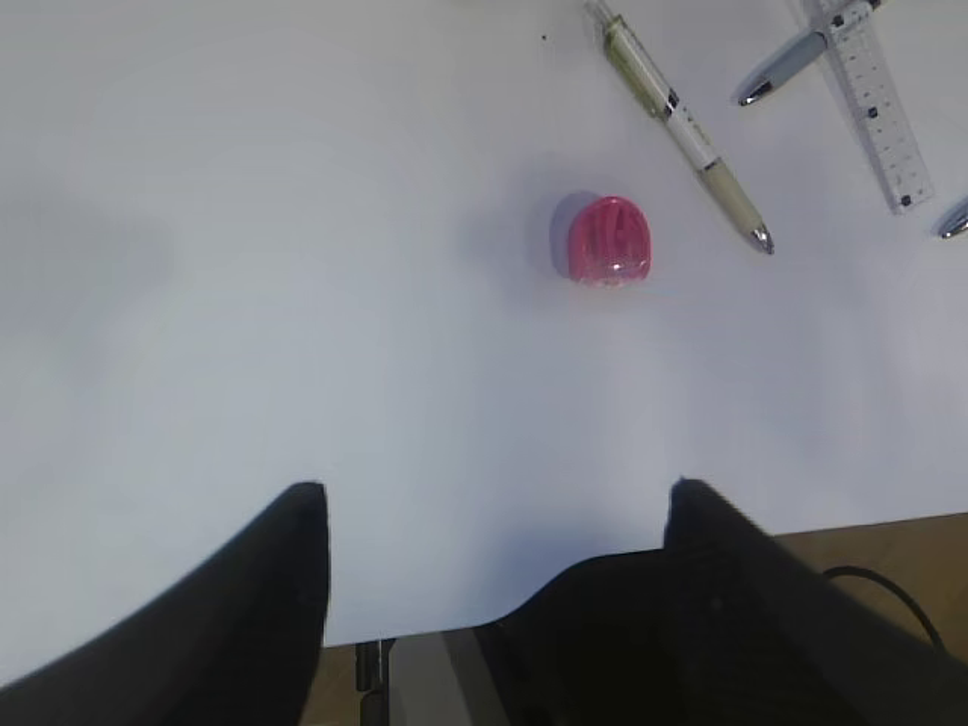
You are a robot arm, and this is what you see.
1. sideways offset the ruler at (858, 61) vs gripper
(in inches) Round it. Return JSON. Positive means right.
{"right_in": 7}
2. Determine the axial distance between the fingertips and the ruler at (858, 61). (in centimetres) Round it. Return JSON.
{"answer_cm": 31}
